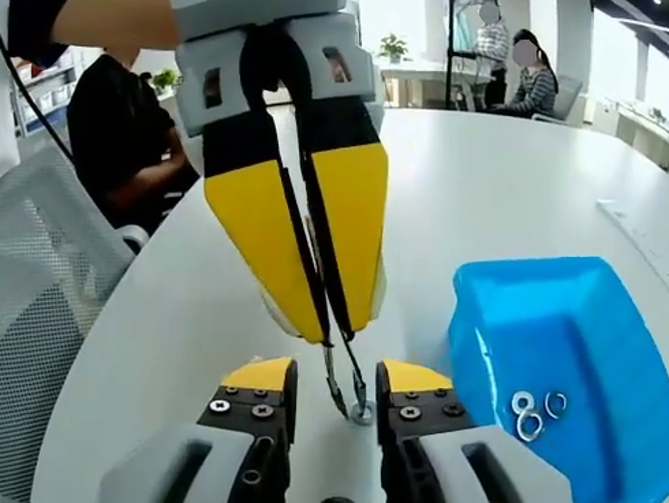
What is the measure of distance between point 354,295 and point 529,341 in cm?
15.7

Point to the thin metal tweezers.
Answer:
(331, 380)

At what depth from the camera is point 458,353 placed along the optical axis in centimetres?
14.1

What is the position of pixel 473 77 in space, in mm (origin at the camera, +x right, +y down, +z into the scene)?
(1007, -1246, 1637)

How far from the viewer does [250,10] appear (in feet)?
0.279

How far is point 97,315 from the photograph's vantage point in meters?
0.206

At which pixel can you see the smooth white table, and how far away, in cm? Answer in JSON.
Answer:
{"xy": [488, 185], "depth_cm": 31.5}

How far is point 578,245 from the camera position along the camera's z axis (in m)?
0.216

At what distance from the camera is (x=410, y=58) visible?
2601 millimetres

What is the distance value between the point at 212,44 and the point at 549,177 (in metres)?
0.443

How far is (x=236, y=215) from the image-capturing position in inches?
2.68

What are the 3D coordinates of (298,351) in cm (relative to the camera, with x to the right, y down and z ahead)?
(-2.2, 6.2, 17.0)

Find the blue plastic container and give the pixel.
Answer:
(583, 321)

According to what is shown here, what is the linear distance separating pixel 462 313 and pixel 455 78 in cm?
216.9

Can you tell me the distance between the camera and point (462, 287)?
0.134 meters

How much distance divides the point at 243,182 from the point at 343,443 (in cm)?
13.1

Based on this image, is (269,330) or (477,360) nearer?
(477,360)

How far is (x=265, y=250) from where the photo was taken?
0.219ft

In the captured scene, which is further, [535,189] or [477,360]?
[535,189]

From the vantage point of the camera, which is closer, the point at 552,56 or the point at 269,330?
the point at 269,330
